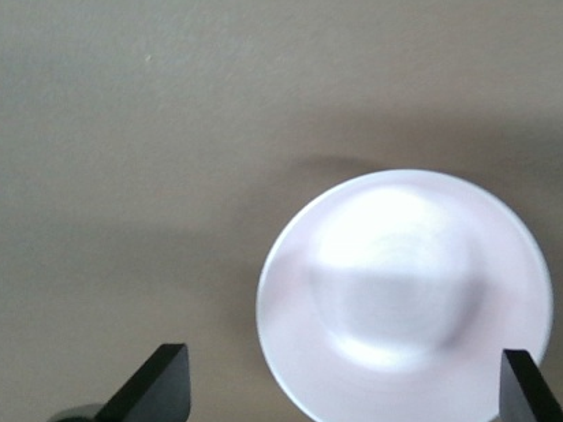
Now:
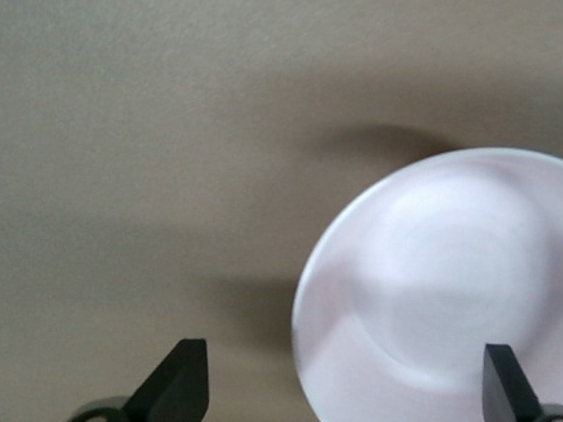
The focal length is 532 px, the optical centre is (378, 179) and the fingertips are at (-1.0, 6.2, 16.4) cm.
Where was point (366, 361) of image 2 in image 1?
[320, 341]
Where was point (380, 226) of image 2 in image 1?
[328, 230]
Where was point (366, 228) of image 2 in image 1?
[316, 232]
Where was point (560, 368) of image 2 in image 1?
[481, 346]
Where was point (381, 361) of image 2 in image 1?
[333, 341]
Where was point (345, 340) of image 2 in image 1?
[302, 324]
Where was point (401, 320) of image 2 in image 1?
[348, 309]
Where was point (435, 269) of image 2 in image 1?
[375, 267]
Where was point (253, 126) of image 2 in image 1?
[228, 160]
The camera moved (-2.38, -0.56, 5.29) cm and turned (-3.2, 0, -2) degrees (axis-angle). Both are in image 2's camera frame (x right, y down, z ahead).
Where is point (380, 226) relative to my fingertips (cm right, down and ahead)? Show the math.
In image 1: (328, 230)
Lens distortion: small
Without the rotation = (328, 230) rotated by (3.2, 0, 2) degrees = (327, 198)
Disparity in x = 327 - 380 = -53 px
Pixels from centre = 327 - 378 = -51 px
Depth = (focal length × move right - pixels from centre × move ahead) / disparity = (532 × (-2.38) - (-51) × 5.29) / (-53) = (-1266.16 - (-269.79)) / (-53) = -996.37 / (-53) = 18.8 cm
Right of the camera = (x - centre x) × depth / focal length = (380 - 378) × 18.8 / 532 = 0.1 cm
Down from the camera = (y - centre y) × depth / focal length = (226 - 179) × 18.8 / 532 = 1.7 cm
Offset = (right, down, depth) - fingertips = (0.1, 1.7, 18.8) - (-1.0, 6.2, 16.4) = (1.1, -4.5, 2.4) cm
Between the fingers? no
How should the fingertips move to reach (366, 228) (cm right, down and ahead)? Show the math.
In image 1: (316, 232)
Lens distortion: small
Without the rotation = (316, 232) rotated by (3.2, 0, 2) degrees = (315, 200)
Disparity in x = 315 - 366 = -51 px
Pixels from centre = 315 - 378 = -63 px
Depth = (focal length × move right - pixels from centre × move ahead) / disparity = (532 × (-2.38) - (-63) × 5.29) / (-51) = (-1266.16 - (-333.27)) / (-51) = -932.89 / (-51) = 18.3 cm
Right of the camera = (x - centre x) × depth / focal length = (366 - 378) × 18.3 / 532 = -0.4 cm
Down from the camera = (y - centre y) × depth / focal length = (228 - 179) × 18.3 / 532 = 1.7 cm
Offset = (right, down, depth) - fingertips = (-0.4, 1.7, 18.3) - (-1.0, 6.2, 16.4) = (0.6, -4.5, 1.9) cm
Between the fingers? no
